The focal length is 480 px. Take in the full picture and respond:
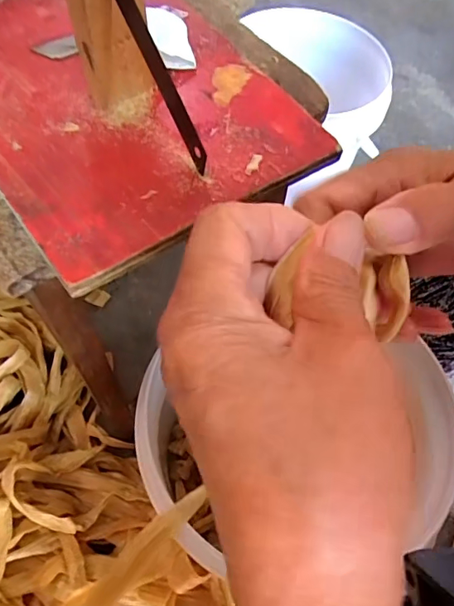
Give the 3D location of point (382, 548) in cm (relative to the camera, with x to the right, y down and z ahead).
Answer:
(3.4, 5.4, 10.2)

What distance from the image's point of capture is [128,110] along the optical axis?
26.8 cm

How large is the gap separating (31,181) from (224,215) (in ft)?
0.455

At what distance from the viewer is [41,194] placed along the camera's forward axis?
239 mm

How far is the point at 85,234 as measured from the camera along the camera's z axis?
0.742 feet

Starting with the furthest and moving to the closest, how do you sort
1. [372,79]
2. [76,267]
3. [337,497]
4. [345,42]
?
1. [372,79]
2. [345,42]
3. [76,267]
4. [337,497]

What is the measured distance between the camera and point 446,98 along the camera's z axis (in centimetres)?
102.3

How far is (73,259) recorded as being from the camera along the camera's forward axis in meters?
0.221

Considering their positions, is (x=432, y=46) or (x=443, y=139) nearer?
(x=443, y=139)

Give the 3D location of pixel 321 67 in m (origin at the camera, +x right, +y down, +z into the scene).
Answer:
(0.152, -0.379, 0.780)

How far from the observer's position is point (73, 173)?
245 mm

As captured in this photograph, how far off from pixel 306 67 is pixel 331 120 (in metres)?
0.221

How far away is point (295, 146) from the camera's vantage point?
0.864 ft

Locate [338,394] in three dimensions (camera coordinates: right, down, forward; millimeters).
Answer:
(27, 22, 115)

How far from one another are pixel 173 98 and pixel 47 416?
460 millimetres

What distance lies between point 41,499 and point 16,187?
39.7cm

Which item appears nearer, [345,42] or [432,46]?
[345,42]

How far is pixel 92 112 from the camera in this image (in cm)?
26.8

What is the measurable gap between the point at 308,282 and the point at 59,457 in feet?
1.640

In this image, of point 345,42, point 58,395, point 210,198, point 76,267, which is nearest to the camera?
point 76,267

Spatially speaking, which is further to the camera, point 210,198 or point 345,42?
point 345,42

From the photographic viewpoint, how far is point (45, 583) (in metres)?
0.456

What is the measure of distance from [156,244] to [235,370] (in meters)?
0.124
